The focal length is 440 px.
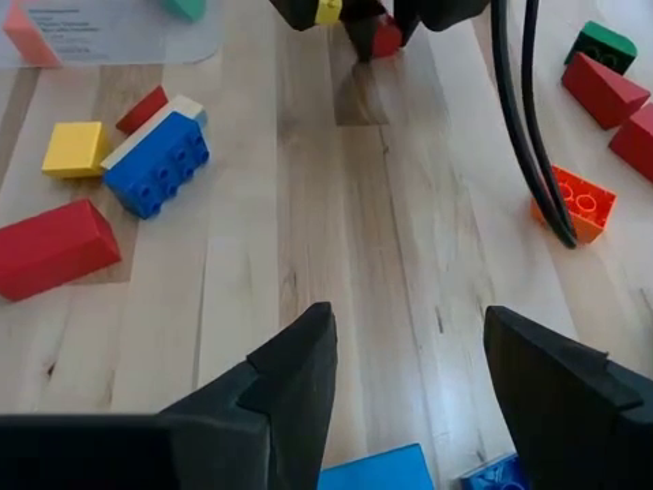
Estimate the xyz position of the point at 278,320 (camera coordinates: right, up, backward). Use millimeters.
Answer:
(-27, -44, -262)

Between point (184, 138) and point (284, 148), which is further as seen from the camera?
point (284, 148)

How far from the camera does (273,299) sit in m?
0.268

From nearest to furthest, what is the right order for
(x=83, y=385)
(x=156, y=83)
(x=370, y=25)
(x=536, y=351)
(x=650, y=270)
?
(x=536, y=351), (x=83, y=385), (x=650, y=270), (x=370, y=25), (x=156, y=83)

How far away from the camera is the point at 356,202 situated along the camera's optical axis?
30.0cm

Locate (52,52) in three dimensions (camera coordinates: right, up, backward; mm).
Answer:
(-202, 143, -350)

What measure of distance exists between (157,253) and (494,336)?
237mm

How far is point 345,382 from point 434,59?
27.7 cm

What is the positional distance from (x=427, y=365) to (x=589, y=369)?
0.187m

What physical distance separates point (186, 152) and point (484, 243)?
0.660 feet

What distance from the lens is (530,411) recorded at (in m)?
0.077

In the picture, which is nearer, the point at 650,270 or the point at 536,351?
the point at 536,351

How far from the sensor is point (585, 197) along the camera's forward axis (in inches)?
10.77

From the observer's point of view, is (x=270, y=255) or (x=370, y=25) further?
(x=370, y=25)

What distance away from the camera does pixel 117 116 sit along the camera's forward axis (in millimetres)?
341

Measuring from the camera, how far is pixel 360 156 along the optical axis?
31.9 centimetres

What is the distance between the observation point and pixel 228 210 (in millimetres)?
300

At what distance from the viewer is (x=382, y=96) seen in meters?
0.348

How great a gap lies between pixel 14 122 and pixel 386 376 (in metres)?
0.316

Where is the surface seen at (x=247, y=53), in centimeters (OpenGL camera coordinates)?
(-6.4, 15.7, -37.3)

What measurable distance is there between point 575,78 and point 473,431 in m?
0.286

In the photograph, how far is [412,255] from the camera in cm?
27.9

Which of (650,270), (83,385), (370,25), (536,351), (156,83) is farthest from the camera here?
(156,83)
